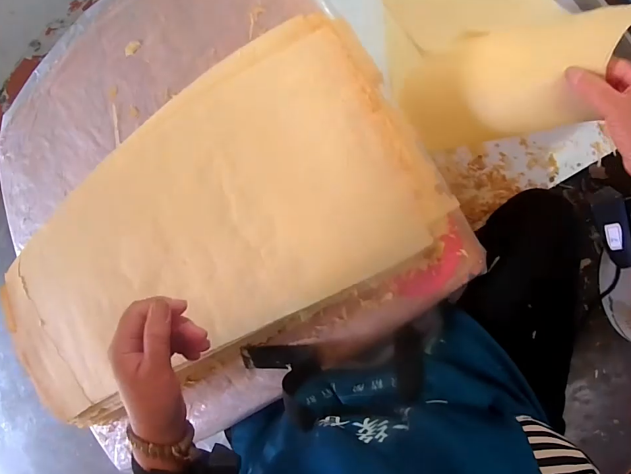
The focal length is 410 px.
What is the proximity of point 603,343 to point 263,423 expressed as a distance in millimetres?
840

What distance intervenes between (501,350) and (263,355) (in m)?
0.30

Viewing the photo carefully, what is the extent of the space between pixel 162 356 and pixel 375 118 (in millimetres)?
290

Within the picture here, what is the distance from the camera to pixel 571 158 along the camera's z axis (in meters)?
0.53

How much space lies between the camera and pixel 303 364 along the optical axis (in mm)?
496

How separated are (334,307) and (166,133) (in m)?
0.29

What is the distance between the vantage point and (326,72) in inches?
15.53

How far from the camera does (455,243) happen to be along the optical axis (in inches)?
18.03

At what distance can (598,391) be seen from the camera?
0.80 m

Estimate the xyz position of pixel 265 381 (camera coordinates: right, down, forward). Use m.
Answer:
(-0.075, 0.195, 0.528)

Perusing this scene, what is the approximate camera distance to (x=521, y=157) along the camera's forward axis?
1.849 feet

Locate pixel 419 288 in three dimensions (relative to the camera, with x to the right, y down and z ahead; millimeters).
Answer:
(122, 62, 468)

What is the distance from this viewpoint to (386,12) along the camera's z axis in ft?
2.03

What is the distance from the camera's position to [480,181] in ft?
1.90

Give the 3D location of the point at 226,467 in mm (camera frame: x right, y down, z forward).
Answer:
(-96, 215, 336)

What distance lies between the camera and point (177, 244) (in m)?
0.45
